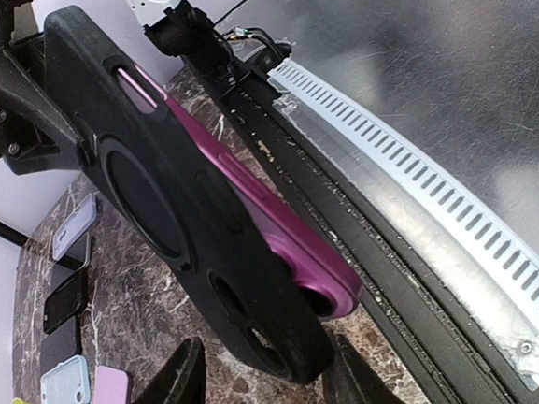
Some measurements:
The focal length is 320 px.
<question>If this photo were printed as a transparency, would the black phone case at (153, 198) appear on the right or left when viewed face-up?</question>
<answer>left</answer>
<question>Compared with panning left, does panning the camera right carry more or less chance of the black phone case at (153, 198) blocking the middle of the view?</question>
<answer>less</answer>
